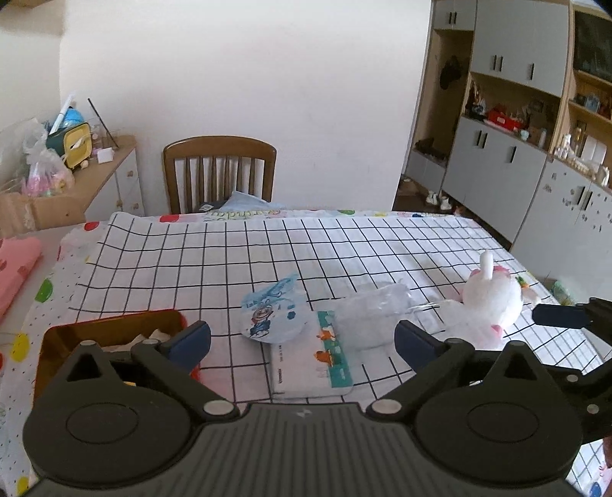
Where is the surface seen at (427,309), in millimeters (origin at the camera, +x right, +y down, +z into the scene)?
(190, 84, 407)

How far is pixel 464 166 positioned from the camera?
2.207 meters

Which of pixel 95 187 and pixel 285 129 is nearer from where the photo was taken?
pixel 95 187

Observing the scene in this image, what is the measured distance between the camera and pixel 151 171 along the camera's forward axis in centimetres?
104.1

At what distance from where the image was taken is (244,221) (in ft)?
1.815

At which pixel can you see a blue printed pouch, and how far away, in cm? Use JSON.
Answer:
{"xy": [272, 314], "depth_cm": 33.6}

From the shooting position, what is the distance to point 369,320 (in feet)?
1.218

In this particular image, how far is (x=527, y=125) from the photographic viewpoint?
5.364ft

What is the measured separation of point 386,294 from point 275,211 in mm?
304

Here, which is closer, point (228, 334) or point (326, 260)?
point (228, 334)

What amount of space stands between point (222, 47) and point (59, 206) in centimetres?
80.5

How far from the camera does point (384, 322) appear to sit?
0.372m

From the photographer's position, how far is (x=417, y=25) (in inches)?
36.57

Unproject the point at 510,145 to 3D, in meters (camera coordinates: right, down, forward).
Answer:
(1.615, -0.850, 1.677)

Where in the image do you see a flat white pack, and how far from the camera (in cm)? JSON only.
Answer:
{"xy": [310, 359], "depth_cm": 29.6}

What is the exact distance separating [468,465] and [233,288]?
0.392m

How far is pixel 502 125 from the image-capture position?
1.757 m

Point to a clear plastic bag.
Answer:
(373, 317)

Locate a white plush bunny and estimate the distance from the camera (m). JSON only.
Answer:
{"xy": [492, 296], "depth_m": 0.349}

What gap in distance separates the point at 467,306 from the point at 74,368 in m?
0.457

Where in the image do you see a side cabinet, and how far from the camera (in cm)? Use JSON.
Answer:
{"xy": [96, 176], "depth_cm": 65.0}

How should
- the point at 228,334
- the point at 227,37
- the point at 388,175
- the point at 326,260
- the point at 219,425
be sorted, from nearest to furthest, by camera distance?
the point at 219,425 < the point at 228,334 < the point at 326,260 < the point at 227,37 < the point at 388,175

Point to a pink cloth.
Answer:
(15,268)
